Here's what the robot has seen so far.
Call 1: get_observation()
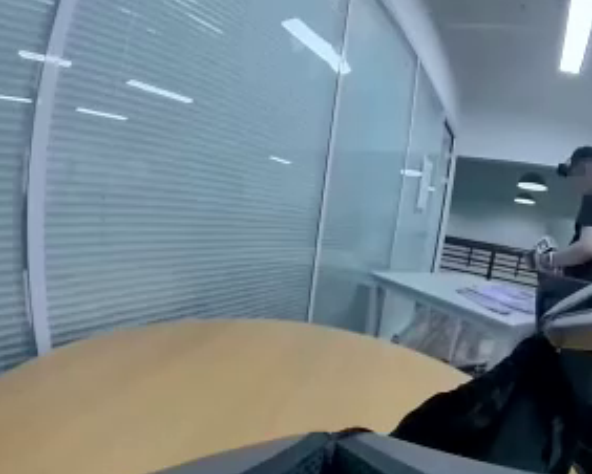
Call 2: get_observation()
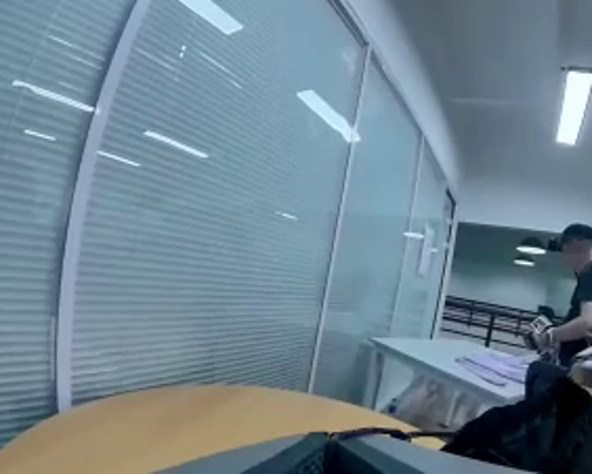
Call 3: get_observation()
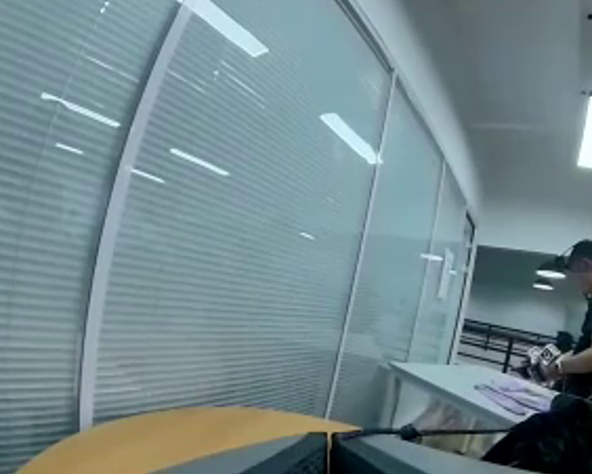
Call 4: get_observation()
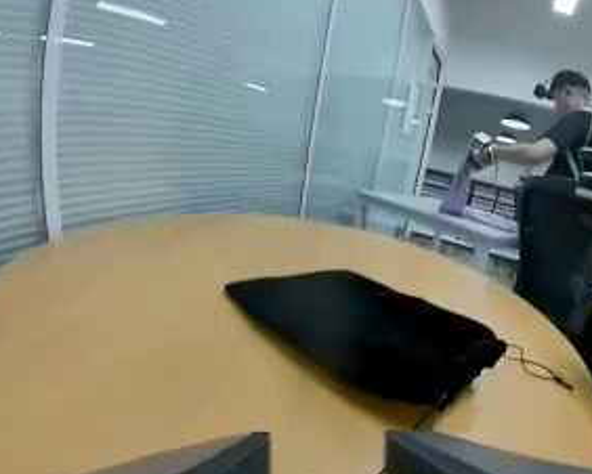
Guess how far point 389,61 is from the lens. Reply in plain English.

From the lens, point 389,61 is about 2.12 meters away.

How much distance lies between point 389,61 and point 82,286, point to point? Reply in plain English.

A string stretched from point 389,61 to point 82,286 would measure 2.37 meters.

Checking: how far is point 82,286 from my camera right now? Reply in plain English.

The image puts point 82,286 at a depth of 0.42 meters.

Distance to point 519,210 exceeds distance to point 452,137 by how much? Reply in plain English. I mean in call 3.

From the camera, point 519,210 is more distant than point 452,137 by 1.16 meters.

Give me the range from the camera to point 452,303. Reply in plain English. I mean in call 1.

Along the camera's viewing axis, point 452,303 is 1.41 meters out.

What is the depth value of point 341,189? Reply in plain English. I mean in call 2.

The distance from the camera to point 341,189 is 1.54 meters.

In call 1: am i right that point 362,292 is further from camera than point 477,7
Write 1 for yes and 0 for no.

0

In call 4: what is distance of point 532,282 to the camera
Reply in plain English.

The distance from the camera to point 532,282 is 0.73 meters.

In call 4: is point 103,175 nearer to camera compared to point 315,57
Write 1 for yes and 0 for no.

1

